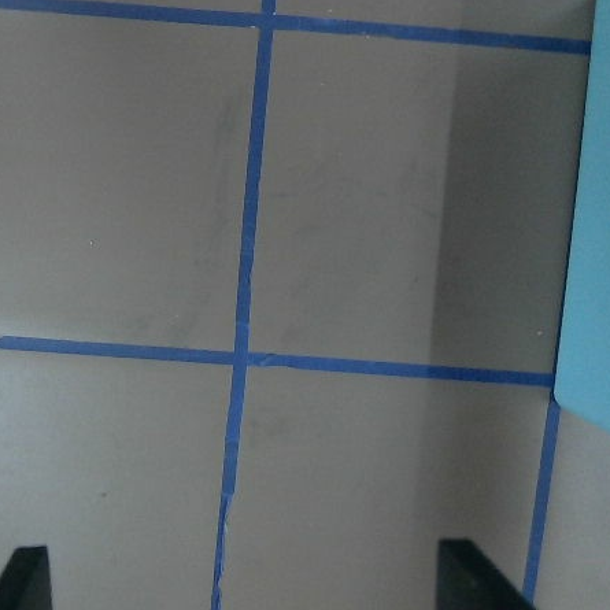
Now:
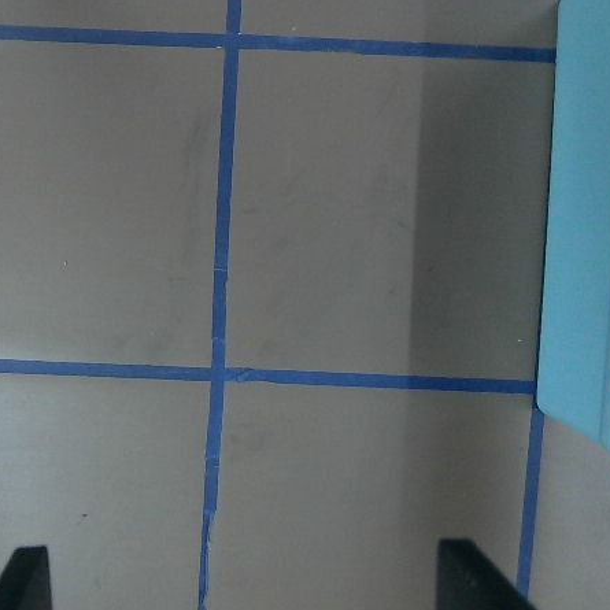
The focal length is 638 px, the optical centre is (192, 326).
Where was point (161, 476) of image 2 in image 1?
[180, 457]
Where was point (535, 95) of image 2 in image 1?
[567, 87]
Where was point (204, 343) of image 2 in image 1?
[228, 327]
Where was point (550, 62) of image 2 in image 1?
[584, 54]
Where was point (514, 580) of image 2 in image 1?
[522, 573]
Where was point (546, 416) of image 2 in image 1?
[562, 408]
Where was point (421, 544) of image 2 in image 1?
[435, 531]
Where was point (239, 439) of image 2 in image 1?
[259, 423]
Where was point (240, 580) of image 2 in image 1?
[255, 561]
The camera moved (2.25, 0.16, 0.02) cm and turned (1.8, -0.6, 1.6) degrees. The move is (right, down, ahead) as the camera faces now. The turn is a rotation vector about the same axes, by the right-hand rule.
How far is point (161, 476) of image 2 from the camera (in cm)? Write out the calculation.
Match in image 1: (180, 457)
Lens distortion: small
Corrected for the turn = (180, 457) rotated by (-1.8, 0.6, -1.6) degrees = (191, 478)
Shift in x = 191 - 161 = 30 px
Pixels from centre = 191 - 192 = -1 px
Depth = (focal length · move right - pixels from centre · move ahead) / shift = (638 · 2.25 - (-1) · 0.02) / 30 = (1435.5 - (-0.02)) / 30 = 1435.52 / 30 = 47.9 cm
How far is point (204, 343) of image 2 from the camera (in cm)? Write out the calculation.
Match in image 1: (228, 327)
Lens distortion: small
Corrected for the turn = (228, 327) rotated by (-1.8, 0.6, -1.6) degrees = (235, 346)
Shift in x = 235 - 204 = 31 px
Pixels from centre = 235 - 192 = 43 px
Depth = (focal length · move right - pixels from centre · move ahead) / shift = (638 · 2.25 - 43 · 0.02) / 31 = (1435.5 - 0.86) / 31 = 1434.64 / 31 = 46.3 cm
